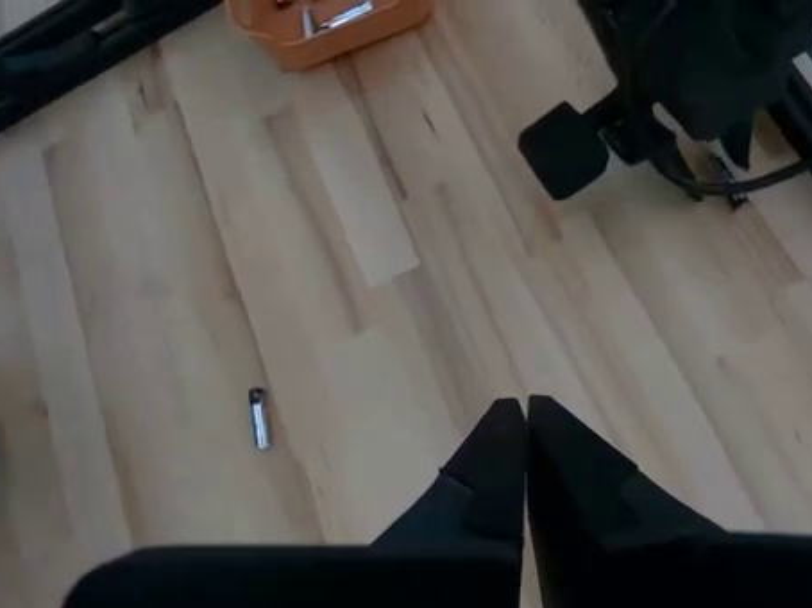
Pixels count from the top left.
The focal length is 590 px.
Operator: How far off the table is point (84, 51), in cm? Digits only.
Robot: 2
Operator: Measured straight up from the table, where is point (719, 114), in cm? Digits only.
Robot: 11
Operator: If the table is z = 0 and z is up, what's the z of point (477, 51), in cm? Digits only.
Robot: 0
